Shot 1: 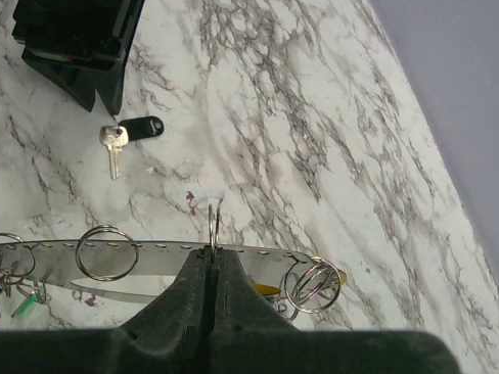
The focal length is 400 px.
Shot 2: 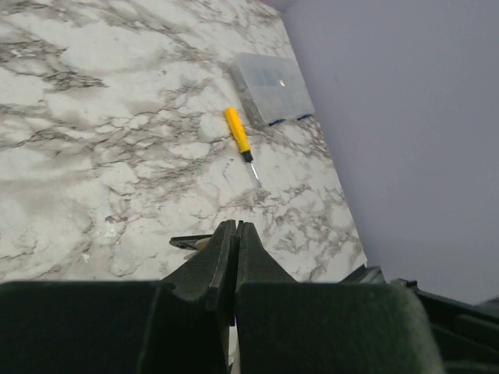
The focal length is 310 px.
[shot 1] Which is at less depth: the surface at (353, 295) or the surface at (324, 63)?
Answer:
Comparing how far the surface at (353, 295) and the surface at (324, 63) are from the camera, the nearer is the surface at (353, 295).
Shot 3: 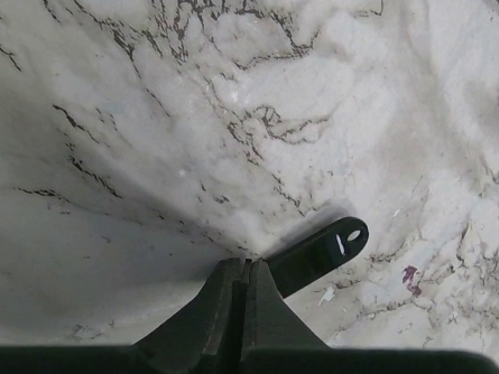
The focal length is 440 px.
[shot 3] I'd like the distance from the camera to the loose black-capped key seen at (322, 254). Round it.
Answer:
The loose black-capped key seen at (322, 254) appears at a camera distance of 0.16 metres.
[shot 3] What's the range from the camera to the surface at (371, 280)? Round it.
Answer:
Judging by eye, the surface at (371, 280) is 0.19 metres from the camera.
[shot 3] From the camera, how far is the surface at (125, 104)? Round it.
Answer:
The surface at (125, 104) lies at roughly 0.11 metres from the camera.
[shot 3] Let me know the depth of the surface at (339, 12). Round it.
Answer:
The distance between the lens and the surface at (339, 12) is 0.13 metres.
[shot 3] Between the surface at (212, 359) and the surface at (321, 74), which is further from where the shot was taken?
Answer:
Between the surface at (321, 74) and the surface at (212, 359), the greater distance from the camera belongs to the surface at (321, 74).
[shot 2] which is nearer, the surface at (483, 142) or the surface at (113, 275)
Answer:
The surface at (483, 142) and the surface at (113, 275) differ in depth, and the closer of them is the surface at (113, 275).
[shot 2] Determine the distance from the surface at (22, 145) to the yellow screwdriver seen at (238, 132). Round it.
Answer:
The Euclidean distance from the surface at (22, 145) to the yellow screwdriver seen at (238, 132) measures 0.31 metres.
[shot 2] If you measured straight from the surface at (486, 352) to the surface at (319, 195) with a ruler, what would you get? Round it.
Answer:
The surface at (319, 195) lies at a distance from the surface at (486, 352) of about 0.53 metres.
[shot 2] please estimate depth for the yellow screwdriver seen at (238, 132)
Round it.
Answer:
The distance between the lens and the yellow screwdriver seen at (238, 132) is 0.52 metres.
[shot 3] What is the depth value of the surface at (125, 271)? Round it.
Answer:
The surface at (125, 271) appears at a camera distance of 0.13 metres.
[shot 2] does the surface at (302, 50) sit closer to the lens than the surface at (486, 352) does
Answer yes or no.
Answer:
no
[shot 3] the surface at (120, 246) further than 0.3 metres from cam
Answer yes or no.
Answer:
no
